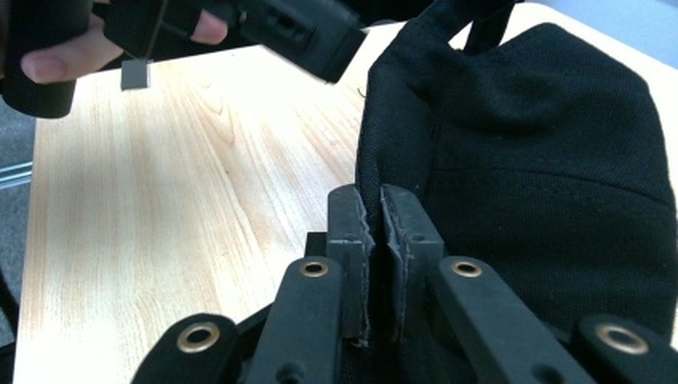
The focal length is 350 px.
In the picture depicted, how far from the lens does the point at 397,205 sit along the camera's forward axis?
95 mm

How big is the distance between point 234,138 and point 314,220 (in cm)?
9.8

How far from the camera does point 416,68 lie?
0.560 feet

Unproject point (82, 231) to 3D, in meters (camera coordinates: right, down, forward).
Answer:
(-0.150, 0.023, 0.202)

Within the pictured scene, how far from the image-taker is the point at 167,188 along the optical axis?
22.7cm

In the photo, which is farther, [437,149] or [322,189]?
[322,189]

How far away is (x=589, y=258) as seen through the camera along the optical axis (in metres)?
0.119

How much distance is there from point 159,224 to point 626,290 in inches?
8.78

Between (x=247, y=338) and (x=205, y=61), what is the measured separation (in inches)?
13.04

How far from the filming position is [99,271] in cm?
18.6

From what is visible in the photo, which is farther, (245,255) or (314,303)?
(245,255)

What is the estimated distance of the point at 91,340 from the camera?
16.3cm

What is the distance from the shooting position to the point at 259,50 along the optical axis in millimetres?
355

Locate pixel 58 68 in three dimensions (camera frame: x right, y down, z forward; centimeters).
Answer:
(-12.5, -5.5, 15.4)

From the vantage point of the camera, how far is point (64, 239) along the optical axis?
19.7cm

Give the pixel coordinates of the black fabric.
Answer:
(544,144)

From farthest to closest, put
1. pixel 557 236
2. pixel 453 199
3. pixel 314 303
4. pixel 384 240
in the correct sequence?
pixel 453 199
pixel 557 236
pixel 384 240
pixel 314 303

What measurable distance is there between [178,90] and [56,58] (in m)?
0.151
